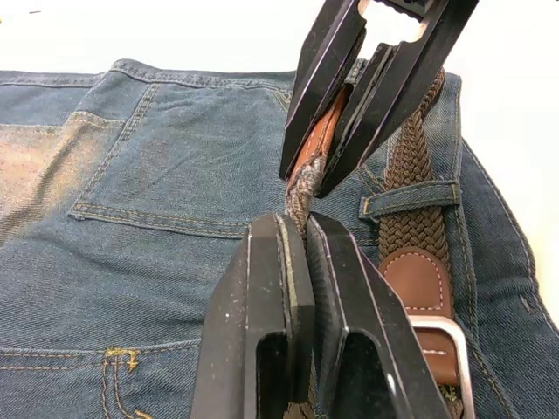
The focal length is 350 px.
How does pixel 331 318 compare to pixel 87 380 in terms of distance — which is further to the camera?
pixel 87 380

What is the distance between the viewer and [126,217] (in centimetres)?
23.7

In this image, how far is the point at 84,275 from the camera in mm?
213

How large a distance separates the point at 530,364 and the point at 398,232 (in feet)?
0.258

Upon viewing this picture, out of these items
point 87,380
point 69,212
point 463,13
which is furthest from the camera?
point 69,212

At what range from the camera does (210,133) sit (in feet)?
0.925

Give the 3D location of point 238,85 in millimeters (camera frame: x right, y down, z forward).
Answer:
(-37, -112, 315)

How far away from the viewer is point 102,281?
0.682 feet

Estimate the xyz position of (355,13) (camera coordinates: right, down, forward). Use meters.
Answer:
(0.022, -0.055, 0.097)

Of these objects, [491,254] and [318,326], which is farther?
[491,254]

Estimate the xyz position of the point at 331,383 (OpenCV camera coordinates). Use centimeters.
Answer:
(1.0, 3.2, 6.3)

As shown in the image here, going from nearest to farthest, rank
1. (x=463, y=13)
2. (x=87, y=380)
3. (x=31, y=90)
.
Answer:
(x=463, y=13) → (x=87, y=380) → (x=31, y=90)

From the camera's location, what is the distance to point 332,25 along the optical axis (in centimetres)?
10.0

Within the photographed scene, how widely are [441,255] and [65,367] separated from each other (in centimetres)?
19.9

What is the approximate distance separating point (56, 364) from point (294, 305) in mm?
182

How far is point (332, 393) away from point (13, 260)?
0.247m

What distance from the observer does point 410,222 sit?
17.9cm

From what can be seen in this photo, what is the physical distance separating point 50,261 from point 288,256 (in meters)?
0.216

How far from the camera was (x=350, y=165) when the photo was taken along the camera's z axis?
0.106m

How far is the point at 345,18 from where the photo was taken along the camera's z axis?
0.097 m

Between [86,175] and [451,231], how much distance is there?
0.259 meters

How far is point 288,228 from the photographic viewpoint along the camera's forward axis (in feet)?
0.261

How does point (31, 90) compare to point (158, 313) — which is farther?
point (31, 90)
